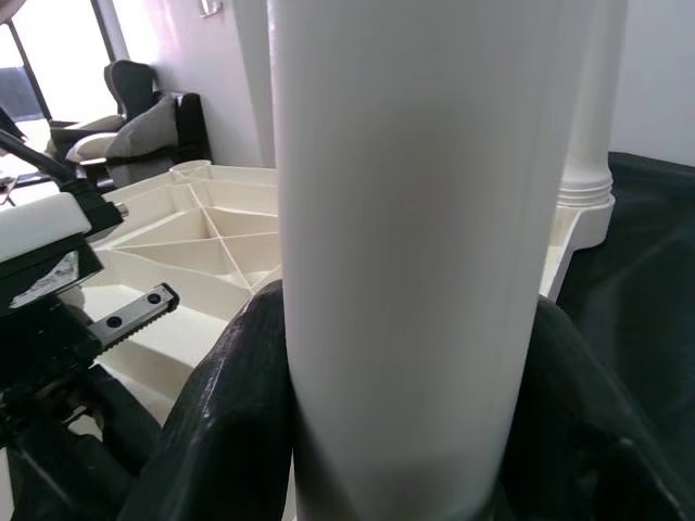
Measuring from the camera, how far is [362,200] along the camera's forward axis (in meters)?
0.053

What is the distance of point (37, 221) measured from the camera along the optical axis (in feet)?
0.418

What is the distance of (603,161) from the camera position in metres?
0.322

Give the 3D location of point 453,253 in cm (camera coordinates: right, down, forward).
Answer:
(1.2, 0.0, 5.2)

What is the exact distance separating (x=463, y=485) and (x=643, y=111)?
551 millimetres

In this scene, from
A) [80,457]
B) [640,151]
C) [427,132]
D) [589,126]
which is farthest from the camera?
[640,151]

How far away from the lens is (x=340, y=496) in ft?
0.207

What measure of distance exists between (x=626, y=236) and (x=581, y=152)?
0.283ft

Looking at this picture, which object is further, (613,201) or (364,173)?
(613,201)

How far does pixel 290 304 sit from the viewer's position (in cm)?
6.1

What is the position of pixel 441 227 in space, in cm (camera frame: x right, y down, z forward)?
(1.1, -0.3, 5.2)

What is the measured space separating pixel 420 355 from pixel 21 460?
160mm

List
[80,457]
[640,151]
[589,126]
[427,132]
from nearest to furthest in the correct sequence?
[427,132]
[80,457]
[589,126]
[640,151]

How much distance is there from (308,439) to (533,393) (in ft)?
0.106

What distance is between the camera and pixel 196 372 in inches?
2.39

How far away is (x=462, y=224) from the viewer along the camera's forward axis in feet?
0.170

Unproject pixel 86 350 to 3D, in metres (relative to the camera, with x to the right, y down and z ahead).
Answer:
(-0.097, 0.035, 0.163)

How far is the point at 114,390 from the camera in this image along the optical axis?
0.172m

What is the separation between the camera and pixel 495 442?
0.203ft

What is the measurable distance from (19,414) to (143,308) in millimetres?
53

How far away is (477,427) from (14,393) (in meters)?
0.161

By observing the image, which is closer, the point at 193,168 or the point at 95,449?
the point at 95,449

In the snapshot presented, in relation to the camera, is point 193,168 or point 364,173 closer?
point 364,173
